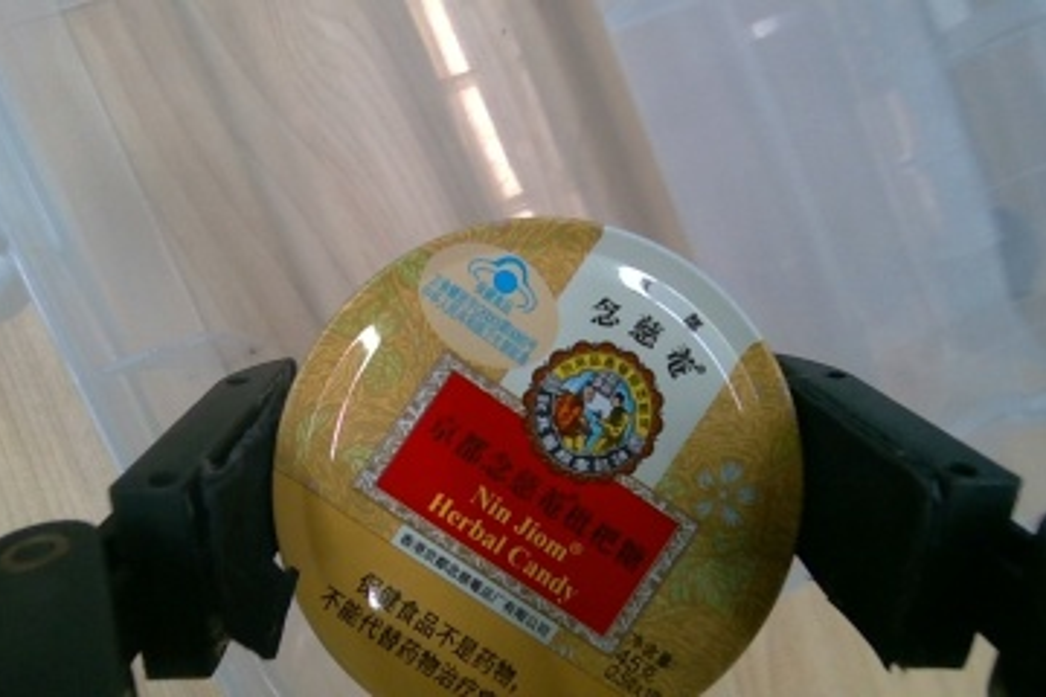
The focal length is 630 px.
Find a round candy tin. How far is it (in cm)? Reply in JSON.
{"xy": [536, 466], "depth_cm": 7.9}
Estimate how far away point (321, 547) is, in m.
0.080
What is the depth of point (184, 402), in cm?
20.5
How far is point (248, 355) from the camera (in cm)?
20.9
